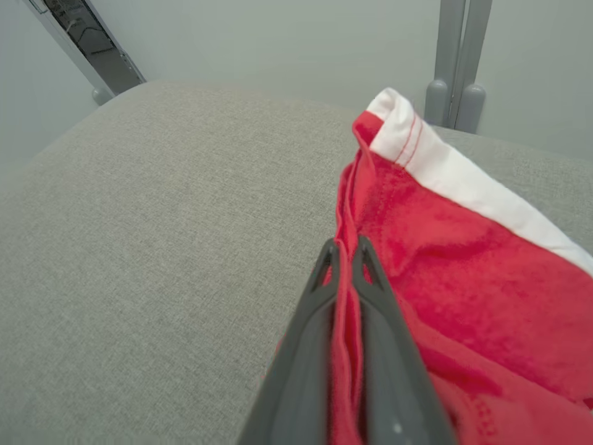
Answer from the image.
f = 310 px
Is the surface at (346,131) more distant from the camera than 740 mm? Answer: No.
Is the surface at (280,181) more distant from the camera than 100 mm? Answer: Yes.
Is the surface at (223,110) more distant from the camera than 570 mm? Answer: No.
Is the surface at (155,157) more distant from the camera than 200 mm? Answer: Yes.
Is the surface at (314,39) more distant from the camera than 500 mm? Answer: Yes.
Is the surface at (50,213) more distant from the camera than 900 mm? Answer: No.
